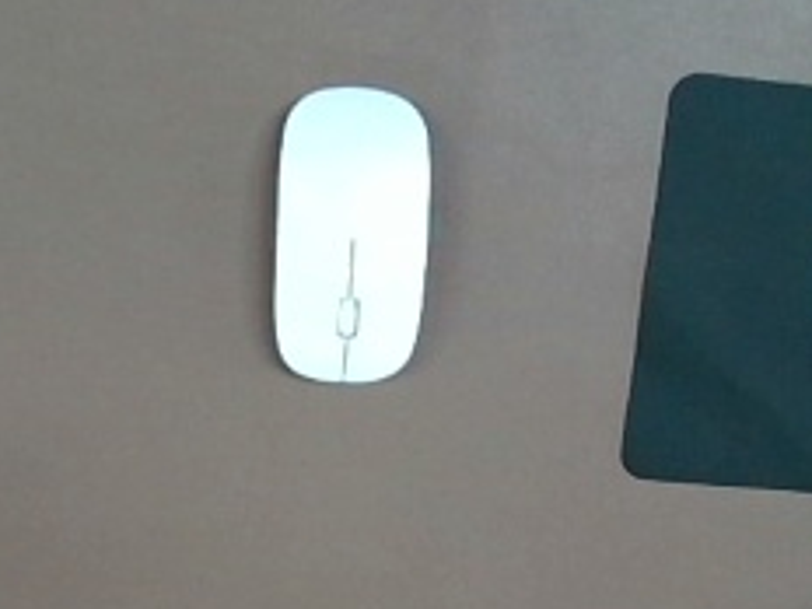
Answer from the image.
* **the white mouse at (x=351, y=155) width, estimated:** 2.3 inches
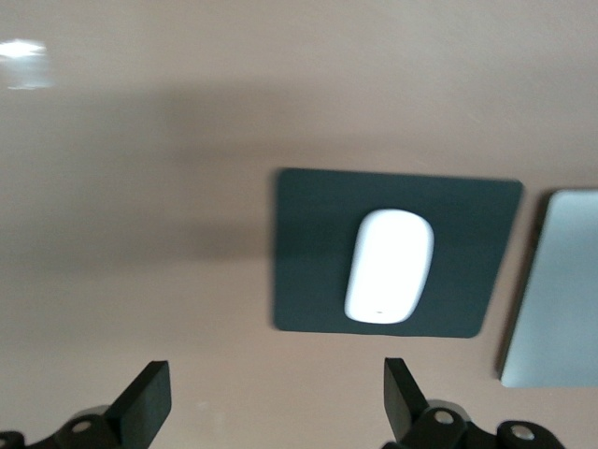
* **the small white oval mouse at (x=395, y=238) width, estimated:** 2.6 inches
